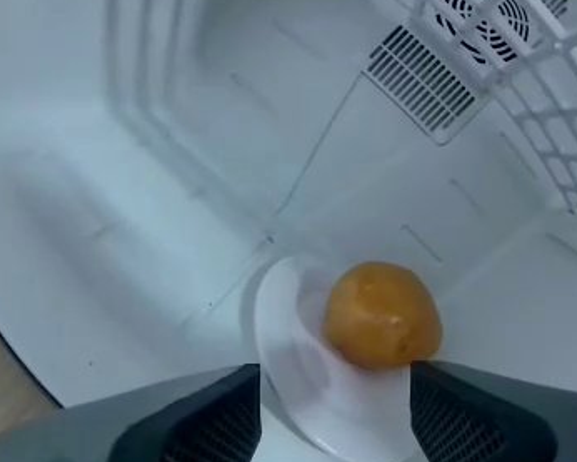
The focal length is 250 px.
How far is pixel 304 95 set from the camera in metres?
0.19

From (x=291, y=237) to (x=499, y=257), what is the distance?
0.621 ft

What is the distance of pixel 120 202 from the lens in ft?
0.45

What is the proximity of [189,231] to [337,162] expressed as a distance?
12.7cm

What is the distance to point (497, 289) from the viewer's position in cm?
15.3

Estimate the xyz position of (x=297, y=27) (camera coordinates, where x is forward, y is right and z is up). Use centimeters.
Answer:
(17.6, 0.2, 16.6)

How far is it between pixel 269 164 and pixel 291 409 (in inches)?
7.25

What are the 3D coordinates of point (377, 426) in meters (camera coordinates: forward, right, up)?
(0.117, 0.048, -0.114)

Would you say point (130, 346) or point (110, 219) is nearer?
point (130, 346)

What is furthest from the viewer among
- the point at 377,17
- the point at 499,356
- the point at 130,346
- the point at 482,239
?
the point at 482,239

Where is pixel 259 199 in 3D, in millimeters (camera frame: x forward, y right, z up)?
(228, -26, 28)

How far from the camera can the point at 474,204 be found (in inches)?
7.11

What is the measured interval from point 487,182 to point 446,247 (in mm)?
69

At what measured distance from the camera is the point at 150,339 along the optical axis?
9.9 centimetres

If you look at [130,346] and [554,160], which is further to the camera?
[554,160]

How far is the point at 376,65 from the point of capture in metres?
0.17

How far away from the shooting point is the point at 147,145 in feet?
0.60

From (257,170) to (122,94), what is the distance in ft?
0.42

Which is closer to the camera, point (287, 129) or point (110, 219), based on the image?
point (110, 219)

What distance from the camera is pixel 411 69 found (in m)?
0.17

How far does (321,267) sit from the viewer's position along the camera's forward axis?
18.7 centimetres

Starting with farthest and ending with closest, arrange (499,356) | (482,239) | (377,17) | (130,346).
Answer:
(482,239)
(377,17)
(499,356)
(130,346)

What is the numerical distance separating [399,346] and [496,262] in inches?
5.39
